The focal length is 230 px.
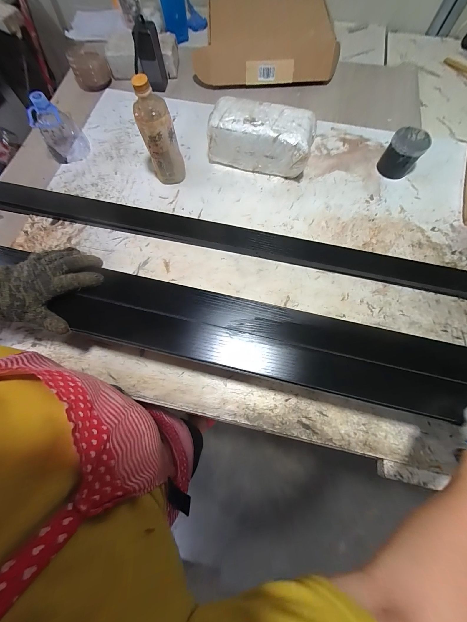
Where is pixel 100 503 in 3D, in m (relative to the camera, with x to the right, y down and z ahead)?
(-0.099, 0.144, 0.170)

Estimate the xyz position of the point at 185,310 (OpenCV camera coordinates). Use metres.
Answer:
(-0.075, 0.000, 0.359)

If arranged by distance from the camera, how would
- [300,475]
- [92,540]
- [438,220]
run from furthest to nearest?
[300,475] → [438,220] → [92,540]

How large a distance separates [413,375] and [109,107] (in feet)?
3.441

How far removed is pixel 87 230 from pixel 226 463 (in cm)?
127.7

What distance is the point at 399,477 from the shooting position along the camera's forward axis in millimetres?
392

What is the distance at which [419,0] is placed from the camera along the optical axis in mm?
737

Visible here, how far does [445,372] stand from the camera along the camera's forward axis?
327mm

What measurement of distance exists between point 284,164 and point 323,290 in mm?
321

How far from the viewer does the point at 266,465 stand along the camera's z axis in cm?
121.5

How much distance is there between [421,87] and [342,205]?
1.794 ft

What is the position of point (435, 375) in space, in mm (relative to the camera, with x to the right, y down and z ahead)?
(290, 92, 327)

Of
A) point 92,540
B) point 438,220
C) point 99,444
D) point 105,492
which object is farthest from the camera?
point 438,220

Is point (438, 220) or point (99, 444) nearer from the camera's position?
point (99, 444)

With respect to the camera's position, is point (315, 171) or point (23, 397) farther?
point (315, 171)

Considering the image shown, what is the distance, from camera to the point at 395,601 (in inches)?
6.79

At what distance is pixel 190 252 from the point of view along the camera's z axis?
20.81 inches

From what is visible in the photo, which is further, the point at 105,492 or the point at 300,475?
the point at 300,475

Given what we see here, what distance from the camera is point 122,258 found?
20.78 inches

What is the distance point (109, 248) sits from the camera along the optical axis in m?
0.537

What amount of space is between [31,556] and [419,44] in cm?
145.1

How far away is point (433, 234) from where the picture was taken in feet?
1.783

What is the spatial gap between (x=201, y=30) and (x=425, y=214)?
1018mm
